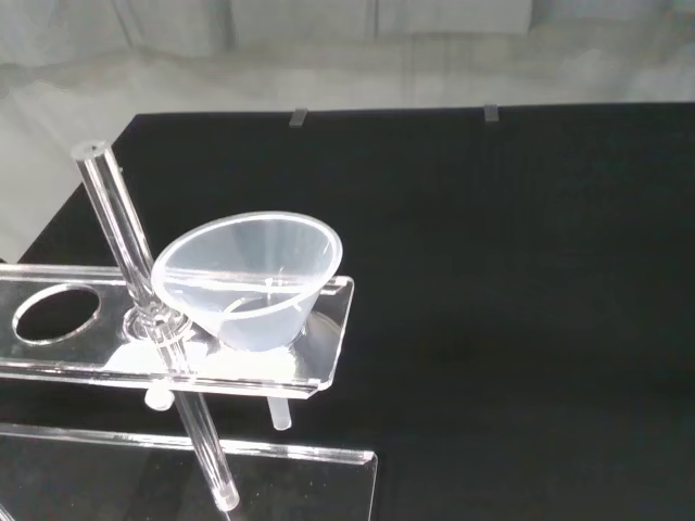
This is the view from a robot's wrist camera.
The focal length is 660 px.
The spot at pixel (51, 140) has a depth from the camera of 1392 mm.
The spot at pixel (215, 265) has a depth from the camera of 337 mm.
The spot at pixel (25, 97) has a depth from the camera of 1318 mm.
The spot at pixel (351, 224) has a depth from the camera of 697 mm.
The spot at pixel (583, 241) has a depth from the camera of 644 mm.
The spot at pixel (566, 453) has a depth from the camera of 466 mm.
